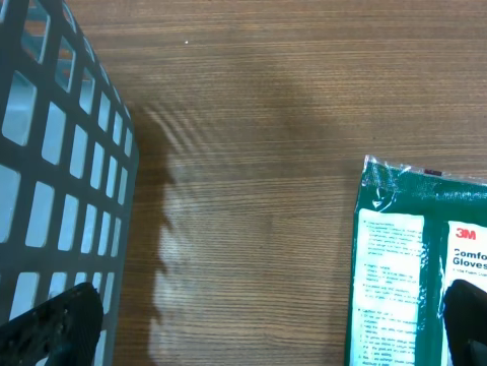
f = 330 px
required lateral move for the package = right
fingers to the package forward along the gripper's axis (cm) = 14.4
